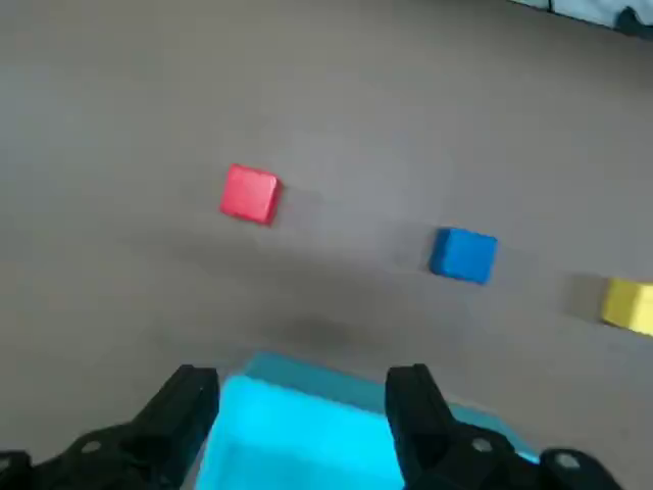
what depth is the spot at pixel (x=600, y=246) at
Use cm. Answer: 44.6 centimeters.
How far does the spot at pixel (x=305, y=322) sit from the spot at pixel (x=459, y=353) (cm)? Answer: 18.2 centimeters.
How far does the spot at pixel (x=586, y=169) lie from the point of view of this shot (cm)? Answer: 44.0 centimeters.
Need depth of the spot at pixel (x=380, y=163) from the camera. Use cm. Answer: 44.0 centimeters.
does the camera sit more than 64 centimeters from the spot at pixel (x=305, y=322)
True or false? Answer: False.
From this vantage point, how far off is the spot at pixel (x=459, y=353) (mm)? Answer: 455 millimeters.
